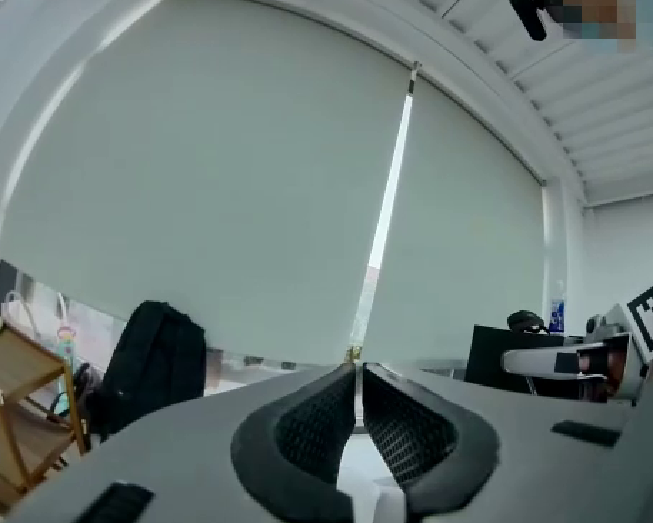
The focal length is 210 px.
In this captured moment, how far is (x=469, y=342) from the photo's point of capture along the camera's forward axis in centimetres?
99.9

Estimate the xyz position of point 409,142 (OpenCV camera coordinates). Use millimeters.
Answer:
(427, -643, 1001)

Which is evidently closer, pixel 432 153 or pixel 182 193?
pixel 182 193

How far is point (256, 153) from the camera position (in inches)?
30.86

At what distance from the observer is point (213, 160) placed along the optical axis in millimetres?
737

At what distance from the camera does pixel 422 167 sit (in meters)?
1.01

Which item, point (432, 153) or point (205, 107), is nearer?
point (205, 107)

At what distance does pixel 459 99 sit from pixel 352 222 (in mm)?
1352

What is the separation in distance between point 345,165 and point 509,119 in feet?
5.14

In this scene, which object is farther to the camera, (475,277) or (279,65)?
(475,277)

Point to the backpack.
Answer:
(150,363)

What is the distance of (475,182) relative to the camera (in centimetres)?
113.1

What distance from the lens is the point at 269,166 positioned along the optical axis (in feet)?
2.61

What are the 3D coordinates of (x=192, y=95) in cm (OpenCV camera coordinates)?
(-58.9, -68.8, 71.3)

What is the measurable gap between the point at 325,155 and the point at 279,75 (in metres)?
0.48

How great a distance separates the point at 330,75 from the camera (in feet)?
2.95

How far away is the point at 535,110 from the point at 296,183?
6.943 ft

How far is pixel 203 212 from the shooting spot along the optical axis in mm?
721
